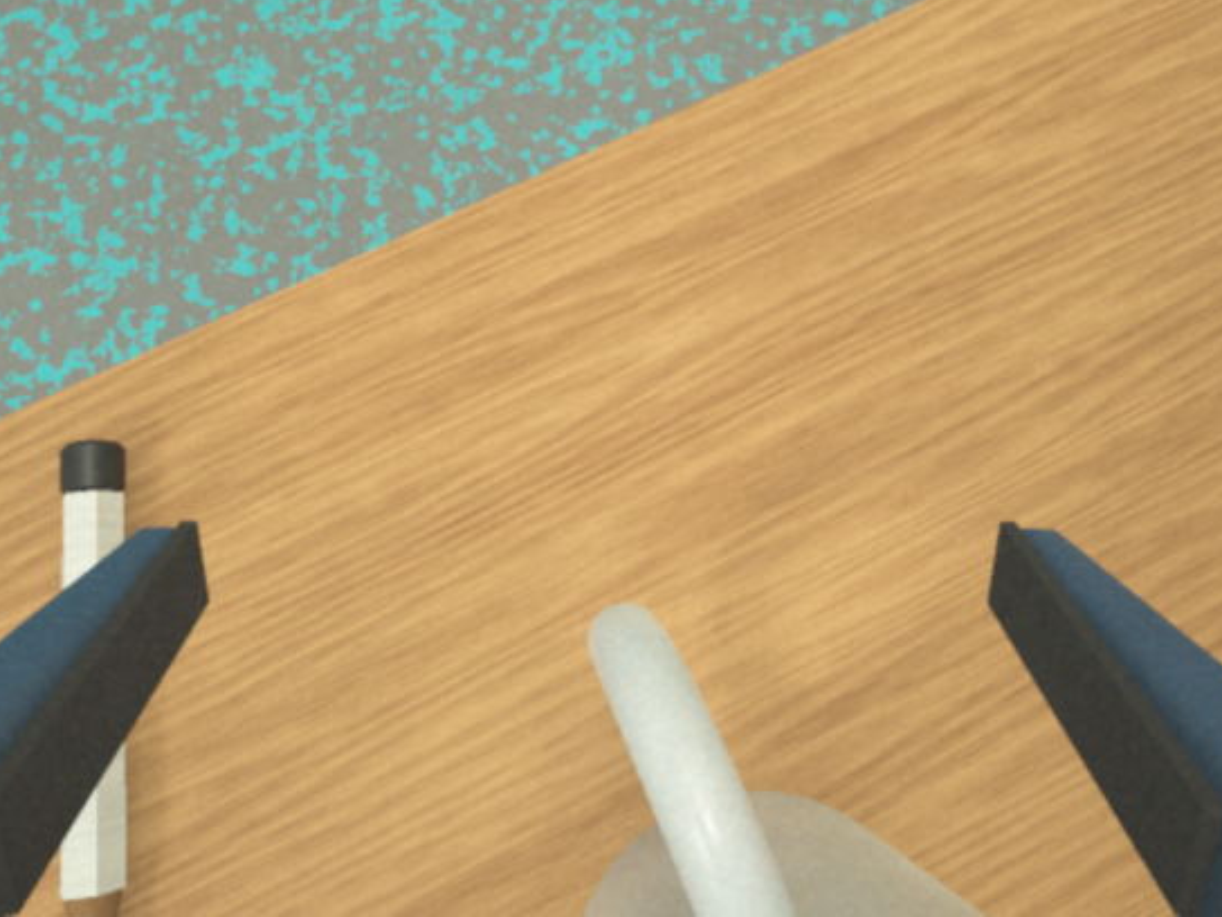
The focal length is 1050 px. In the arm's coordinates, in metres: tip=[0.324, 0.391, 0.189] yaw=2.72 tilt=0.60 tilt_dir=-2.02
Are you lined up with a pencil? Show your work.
Pencil: at (106, 810)
Going straight down, the gripper lands at: (588, 587)
Gap right in the picture ≈ -0.079 m
Gap up in the picture ≈ -0.036 m
Picture right, in the arm's axes = (cos(yaw), sin(yaw)) = (cos(2.72), sin(2.72)) = (-0.912, 0.409)
Picture up, in the arm's axes = (-sin(yaw), cos(yaw)) = (-0.409, -0.912)
Move = gap right * picture right + gap up * picture up = -0.079 * (-0.912, 0.409) + (-0.036) * (-0.409, -0.912) = (0.087, 0.001) m
Target = tip + move = (0.324, 0.391) + (0.087, 0.001) = (0.411, 0.392) m
Length of the move = sqrt(0.087^2 + 0.001^2) = 0.087 m
Lined up (within 0.02 m)? 0.087 >= 0.02, so no
